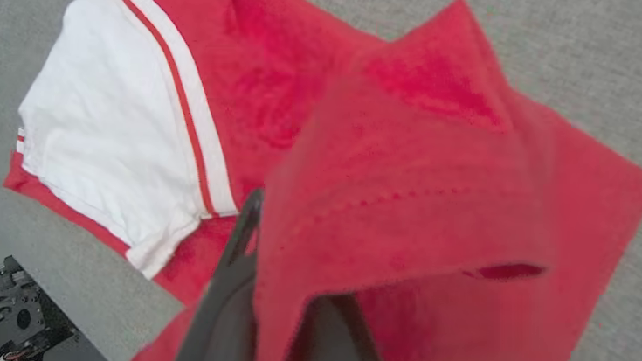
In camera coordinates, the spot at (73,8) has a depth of 21 centimeters.
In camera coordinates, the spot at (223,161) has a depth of 18 centimeters.
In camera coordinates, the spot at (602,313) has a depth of 16 centimeters.
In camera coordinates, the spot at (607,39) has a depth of 16 centimeters.
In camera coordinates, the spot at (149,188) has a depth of 20 centimeters.
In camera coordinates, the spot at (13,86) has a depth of 26 centimeters.
